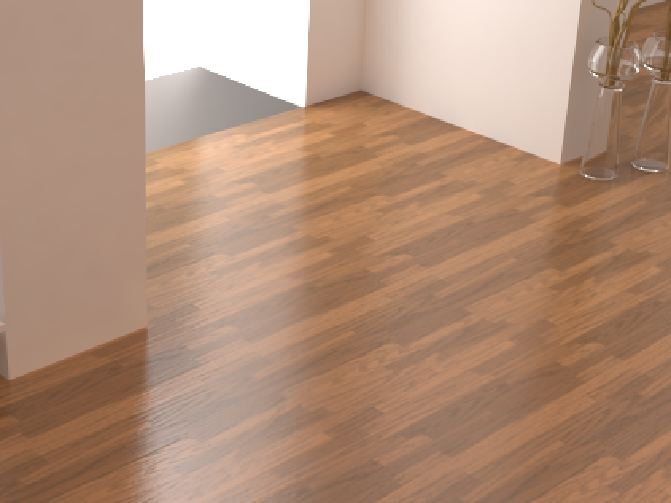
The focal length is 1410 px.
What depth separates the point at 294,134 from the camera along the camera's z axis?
586 centimetres

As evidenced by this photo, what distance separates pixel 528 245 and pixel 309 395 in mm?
1305

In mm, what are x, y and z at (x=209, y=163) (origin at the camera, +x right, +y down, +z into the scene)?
(-498, -347, 5541)

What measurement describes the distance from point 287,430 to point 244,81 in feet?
9.44

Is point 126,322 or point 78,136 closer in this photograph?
point 78,136

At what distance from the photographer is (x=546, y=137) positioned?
572 centimetres

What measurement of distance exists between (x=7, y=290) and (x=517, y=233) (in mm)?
1977

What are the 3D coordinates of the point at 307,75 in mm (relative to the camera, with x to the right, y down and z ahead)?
(-121, -762, 6119)

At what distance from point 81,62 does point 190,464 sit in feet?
3.67

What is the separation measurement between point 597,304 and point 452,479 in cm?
116

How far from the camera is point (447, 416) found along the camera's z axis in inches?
156

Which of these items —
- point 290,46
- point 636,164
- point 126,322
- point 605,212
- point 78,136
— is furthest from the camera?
point 290,46

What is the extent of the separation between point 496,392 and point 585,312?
62 cm

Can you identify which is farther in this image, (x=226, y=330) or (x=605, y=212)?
(x=605, y=212)

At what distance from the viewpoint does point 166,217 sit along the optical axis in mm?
5067

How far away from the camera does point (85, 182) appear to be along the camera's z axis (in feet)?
13.0

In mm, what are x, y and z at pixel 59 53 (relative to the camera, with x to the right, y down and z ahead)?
(-737, -528, 3749)

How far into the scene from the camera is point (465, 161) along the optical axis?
569 cm

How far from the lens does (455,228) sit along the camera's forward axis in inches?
201

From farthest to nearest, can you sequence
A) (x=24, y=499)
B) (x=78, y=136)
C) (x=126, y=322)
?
(x=126, y=322)
(x=78, y=136)
(x=24, y=499)

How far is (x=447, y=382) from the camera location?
4.13 meters

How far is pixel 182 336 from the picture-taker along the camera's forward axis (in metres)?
4.29

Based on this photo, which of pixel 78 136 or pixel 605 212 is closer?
pixel 78 136
